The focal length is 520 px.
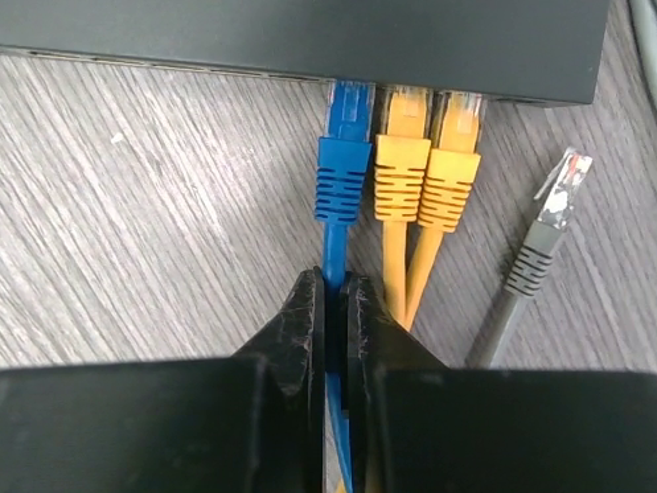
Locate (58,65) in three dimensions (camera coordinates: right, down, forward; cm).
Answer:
(-7.1, -4.8, 13.7)

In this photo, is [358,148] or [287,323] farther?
[358,148]

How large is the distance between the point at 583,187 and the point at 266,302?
10.0cm

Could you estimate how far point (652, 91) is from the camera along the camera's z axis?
142 mm

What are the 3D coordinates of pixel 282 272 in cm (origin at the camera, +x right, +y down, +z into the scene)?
(-1.3, 0.8, 15.2)

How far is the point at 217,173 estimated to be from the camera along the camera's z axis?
145 millimetres

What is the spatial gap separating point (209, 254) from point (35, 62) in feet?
0.224

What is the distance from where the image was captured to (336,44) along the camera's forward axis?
11.2 cm

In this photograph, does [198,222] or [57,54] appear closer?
[57,54]

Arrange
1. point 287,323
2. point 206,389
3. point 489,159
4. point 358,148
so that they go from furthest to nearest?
point 489,159
point 358,148
point 287,323
point 206,389

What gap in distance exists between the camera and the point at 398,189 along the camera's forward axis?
5.12 inches

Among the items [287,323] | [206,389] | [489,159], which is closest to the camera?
[206,389]

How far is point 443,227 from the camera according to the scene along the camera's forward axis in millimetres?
135

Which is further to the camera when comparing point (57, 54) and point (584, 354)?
point (584, 354)

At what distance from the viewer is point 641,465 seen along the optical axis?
0.030 metres

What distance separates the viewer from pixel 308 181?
146 millimetres

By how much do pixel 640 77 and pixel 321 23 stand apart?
97 mm

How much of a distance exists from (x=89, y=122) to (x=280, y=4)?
0.066 metres

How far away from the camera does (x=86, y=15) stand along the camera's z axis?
0.108 m

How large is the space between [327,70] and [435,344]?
8.9 centimetres

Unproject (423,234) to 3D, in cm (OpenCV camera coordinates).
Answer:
(2.5, -0.3, 13.7)

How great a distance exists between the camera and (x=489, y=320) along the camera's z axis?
158 millimetres
